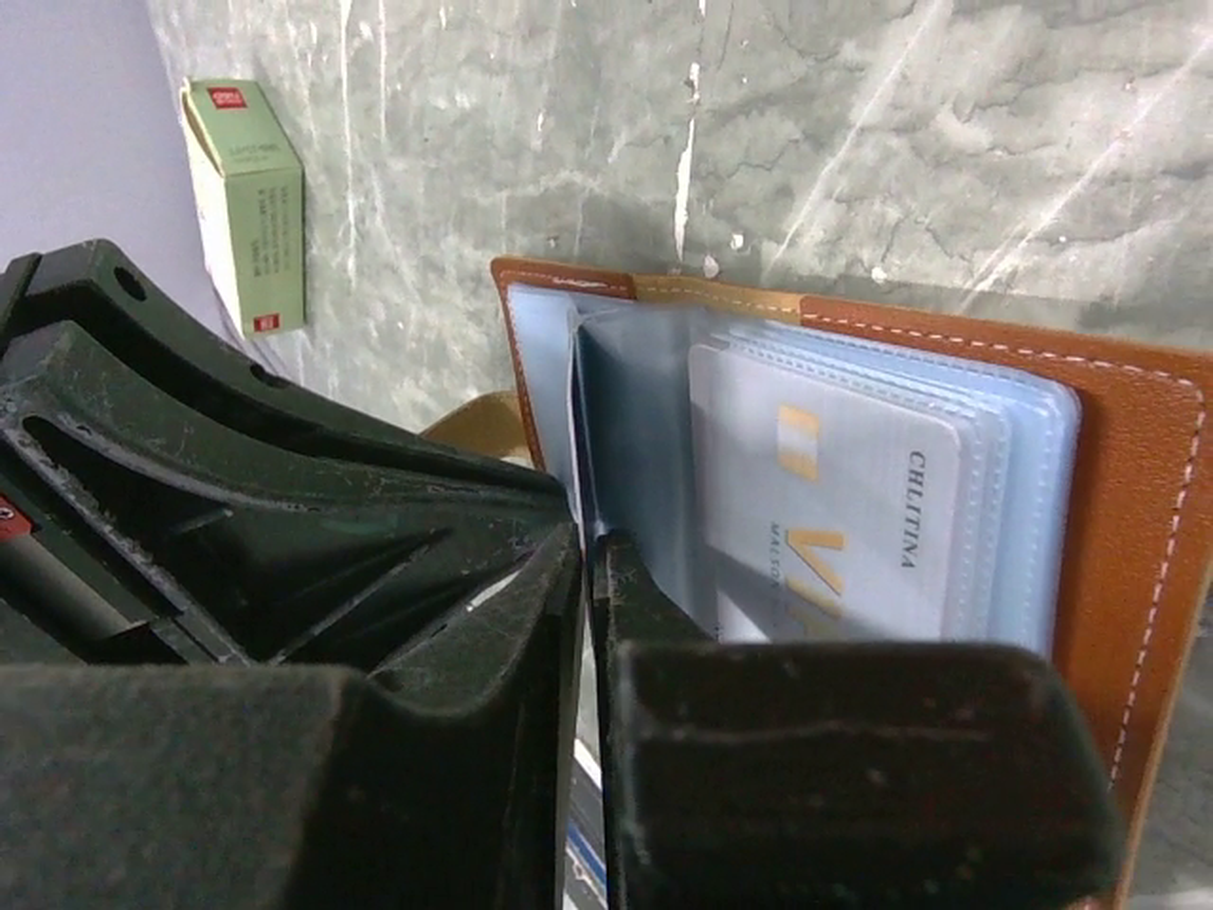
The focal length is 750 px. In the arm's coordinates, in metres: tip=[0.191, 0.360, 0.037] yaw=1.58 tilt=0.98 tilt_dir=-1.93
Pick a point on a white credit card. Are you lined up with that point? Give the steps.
White credit card: pixel (827, 482)
Going straight down, the gripper lands at: (652, 513)
Error right in the image ≈ 0.040 m
Error up in the image ≈ 0.030 m
Image right, in the arm's axes = (cos(yaw), sin(yaw)) = (cos(1.58), sin(1.58)) = (-0.009, 1.000)
Image up, in the arm's axes = (-sin(yaw), cos(yaw)) = (-1.000, -0.009)
Move = error right · image right + error up · image up = 0.040 · (-0.009, 1.000) + 0.030 · (-1.000, -0.009) = (-0.030, 0.040) m
New position = tip + move = (0.191, 0.360) + (-0.030, 0.040) = (0.161, 0.400) m
Distance to move = √((-0.030)² + 0.040²) = 0.050 m
Lined up (within 0.02 m)? 0.050 ≥ 0.02, so no
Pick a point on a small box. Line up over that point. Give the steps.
Small box: pixel (247, 169)
Going straight down, the gripper lands at: (652, 513)
Error right in the image ≈ -0.248 m
Error up in the image ≈ 0.027 m
Image right, in the arm's axes = (cos(yaw), sin(yaw)) = (cos(1.58), sin(1.58)) = (-0.009, 1.000)
Image up, in the arm's axes = (-sin(yaw), cos(yaw)) = (-1.000, -0.009)
Move = error right · image right + error up · image up = -0.248 · (-0.009, 1.000) + 0.027 · (-1.000, -0.009) = (-0.025, -0.248) m
New position = tip + move = (0.191, 0.360) + (-0.025, -0.248) = (0.166, 0.112) m
Distance to move = √((-0.025)² + (-0.248)²) = 0.249 m
Lined up already (within 0.02 m)? 0.249 ≥ 0.02, so no
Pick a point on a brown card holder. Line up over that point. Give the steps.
Brown card holder: pixel (1140, 535)
Going straight down, the gripper lands at: (652, 513)
Error right in the image ≈ 0.078 m
Error up in the image ≈ 0.041 m, after correcting for the viewing angle (in raw pixels, the point is below the landing spot)
Image right, in the arm's axes = (cos(yaw), sin(yaw)) = (cos(1.58), sin(1.58)) = (-0.009, 1.000)
Image up, in the arm's axes = (-sin(yaw), cos(yaw)) = (-1.000, -0.009)
Move = error right · image right + error up · image up = 0.078 · (-0.009, 1.000) + 0.041 · (-1.000, -0.009) = (-0.042, 0.078) m
New position = tip + move = (0.191, 0.360) + (-0.042, 0.078) = (0.149, 0.438) m
Distance to move = √((-0.042)² + 0.078²) = 0.089 m
Lined up already (within 0.02 m)? 0.089 ≥ 0.02, so no
